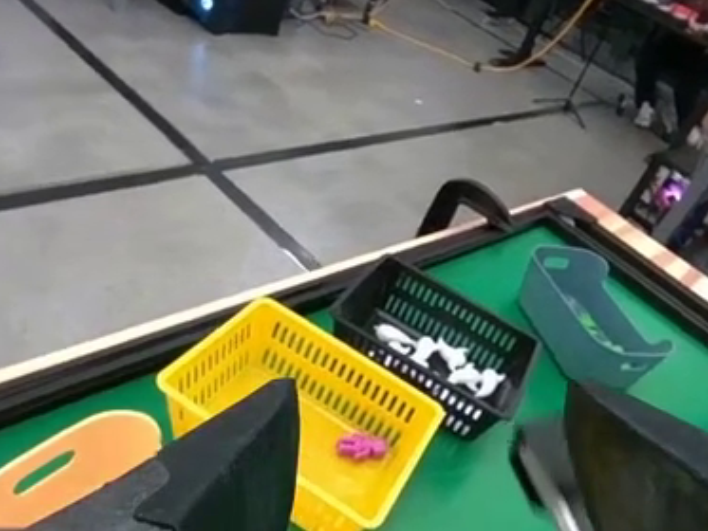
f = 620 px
<question>Where along the depth axis is the surface at <130, 120>, counting from the camera? Give it in feet.</question>
<answer>7.5 ft.</answer>
<question>Tell me the distance from the viewpoint to the surface at <141, 329>. Give it in feet.</question>
<answer>1.4 ft.</answer>
<question>Distance from camera: which is greater, the surface at <255, 101> or the surface at <602, 423>?</question>
<answer>The surface at <255, 101>.</answer>
<question>What's the depth of the surface at <306, 302> in this frame? Give it in feet.</question>
<answer>1.7 ft.</answer>
